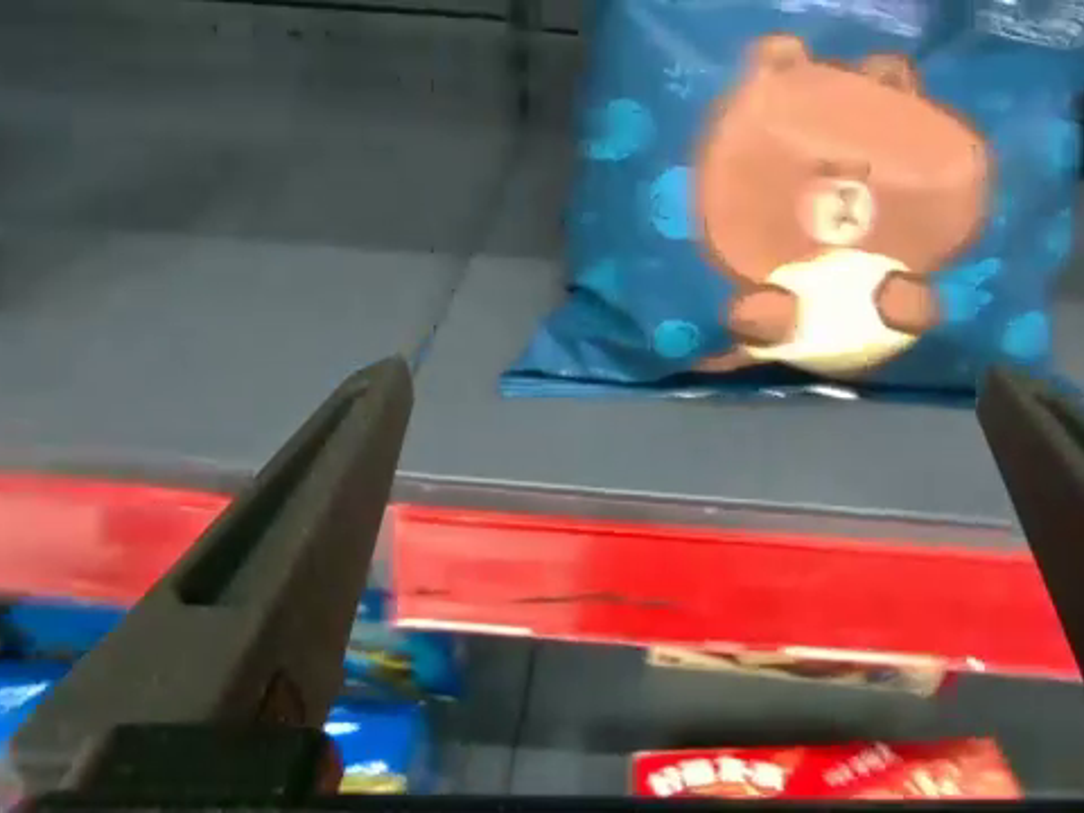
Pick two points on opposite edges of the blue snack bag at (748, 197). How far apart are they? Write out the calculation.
Physical size ~ 16.5 cm
Endpoints: (572, 197), (1076, 197)
Size in pixels = 1076 - 572 = 504 px
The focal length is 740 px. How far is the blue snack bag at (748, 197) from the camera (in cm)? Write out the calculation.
Distance = focal length * physical size / size in pixels = 740 * 16.5 / 504 = 24.2 cm
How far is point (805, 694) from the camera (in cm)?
59.7
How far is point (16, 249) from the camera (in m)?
0.323
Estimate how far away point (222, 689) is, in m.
0.065
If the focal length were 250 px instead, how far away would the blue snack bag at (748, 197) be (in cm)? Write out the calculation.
Distance = focal length * physical size / size in pixels = 250 * 16.5 / 504 = 8.2 cm
